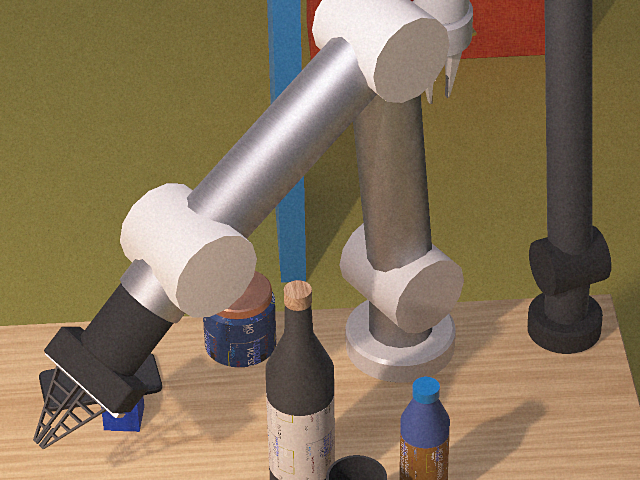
**Question:** What's the z-distance of the jar at (x=244, y=327) from the camera?
[A] 2.53 meters [B] 1.16 meters
**Answer:** A

**Question:** Please report the distance between the lens and the bottle at (x=300, y=395).
[A] 4.68 meters [B] 2.28 meters [C] 9.63 meters [D] 19.82 meters
**Answer:** B

**Question:** how far between the bottle at (x=300, y=395) and the jar at (x=244, y=327)
[A] 0.27 meters [B] 0.44 meters
**Answer:** A

**Question:** What distance is the point at (x=570, y=158) from the camera at?
[A] 4.17 meters [B] 2.44 meters
**Answer:** B

**Question:** Estimate how far from the lens the point at (x=358, y=92) is.
[A] 3.29 meters [B] 1.04 meters [C] 2.25 meters [D] 1.53 meters
**Answer:** C

